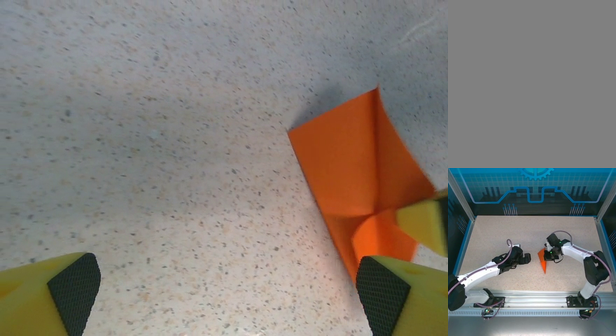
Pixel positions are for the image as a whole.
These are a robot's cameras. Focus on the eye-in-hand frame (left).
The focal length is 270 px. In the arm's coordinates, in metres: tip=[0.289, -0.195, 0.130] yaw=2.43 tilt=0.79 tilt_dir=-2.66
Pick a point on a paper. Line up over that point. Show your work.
Paper: at (353, 155)
Where the gripper would land: (173, 250)
Error right in the picture ≈ 0.148 m
Error up in the picture ≈ 0.080 m
Picture right, in the arm's axes = (cos(yaw), sin(yaw)) = (cos(2.43), sin(2.43)) = (-0.757, 0.653)
Picture up, in the arm's axes = (-sin(yaw), cos(yaw)) = (-0.653, -0.757)
Move = error right × picture right + error up × picture up = 0.148 × (-0.757, 0.653) + 0.080 × (-0.653, -0.757) = (-0.164, 0.036) m
New position = tip + move = (0.289, -0.195) + (-0.164, 0.036) = (0.125, -0.159) m
Length of the move = √((-0.164)² + 0.036²) = 0.168 m
Lined up to begin with (within 0.02 m)? 0.168 ≥ 0.02, so no
